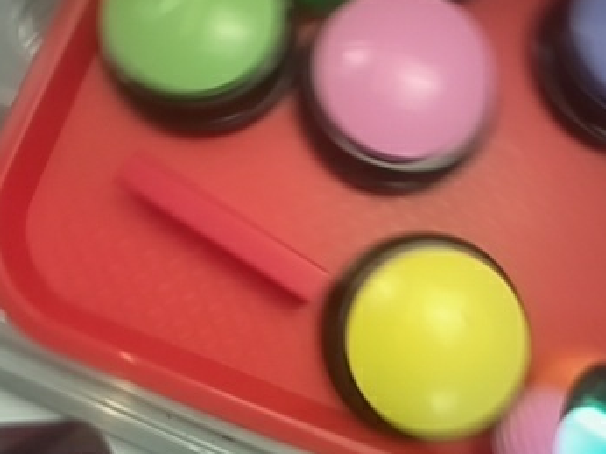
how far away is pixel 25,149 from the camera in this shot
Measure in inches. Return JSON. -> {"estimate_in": 10}
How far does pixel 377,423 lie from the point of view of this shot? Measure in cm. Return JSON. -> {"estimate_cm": 23}
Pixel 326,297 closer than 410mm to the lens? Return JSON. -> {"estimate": true}
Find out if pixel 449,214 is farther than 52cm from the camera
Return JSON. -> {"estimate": false}
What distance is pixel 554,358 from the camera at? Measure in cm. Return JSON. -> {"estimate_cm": 24}
